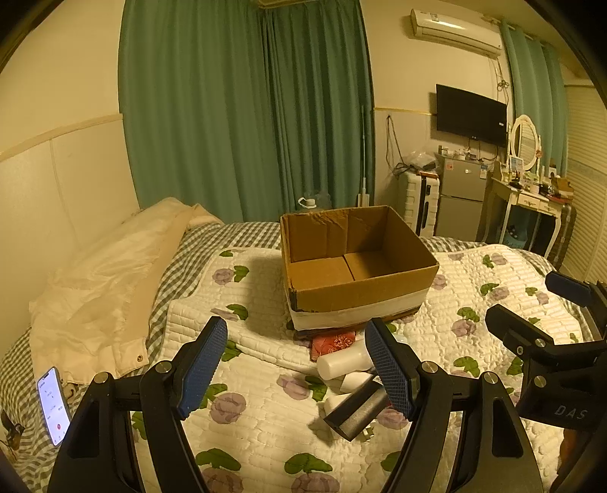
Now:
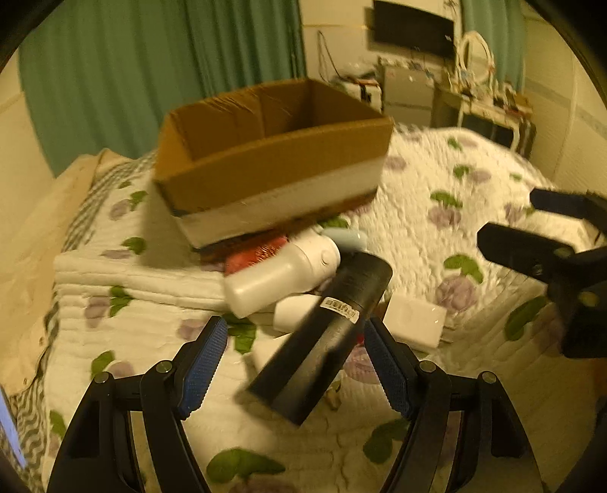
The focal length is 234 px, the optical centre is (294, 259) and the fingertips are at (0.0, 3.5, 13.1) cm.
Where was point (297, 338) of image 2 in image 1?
[355, 396]
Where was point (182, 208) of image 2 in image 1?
[301, 308]
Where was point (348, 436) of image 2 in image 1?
[372, 457]
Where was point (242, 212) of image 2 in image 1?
[336, 317]
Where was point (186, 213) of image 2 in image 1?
[301, 311]
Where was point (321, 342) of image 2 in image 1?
[370, 399]
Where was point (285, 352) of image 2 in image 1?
[349, 402]
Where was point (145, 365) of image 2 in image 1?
[254, 399]
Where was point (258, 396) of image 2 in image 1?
[327, 425]
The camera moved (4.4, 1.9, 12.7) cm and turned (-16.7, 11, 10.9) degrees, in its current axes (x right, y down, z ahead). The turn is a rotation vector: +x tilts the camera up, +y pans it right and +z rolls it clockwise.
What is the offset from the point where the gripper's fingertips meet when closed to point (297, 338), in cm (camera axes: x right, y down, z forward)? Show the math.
Same point in image 1: (355, 396)
Lens distortion: too large to triangulate
Depth ≈ 14.9 cm
Right of the camera ≈ 0.2 cm
Down from the camera ≈ 5.2 cm
From the fingertips = (right, down, depth) - fingertips = (0.2, 5.2, 14.9) - (0.0, 3.5, 13.1) = (0.2, 1.7, 1.8) cm
Between the fingers? no
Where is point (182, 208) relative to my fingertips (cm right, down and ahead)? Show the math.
Same point in image 1: (301, 308)
Lens distortion: too large to triangulate
Depth ≈ 16.4 cm
Right of the camera ≈ -8.8 cm
Down from the camera ≈ -4.0 cm
From the fingertips = (right, down, depth) - fingertips = (-8.8, -4.0, 16.4) - (0.0, 3.5, 13.1) = (-8.8, -7.5, 3.3) cm
Between the fingers? no
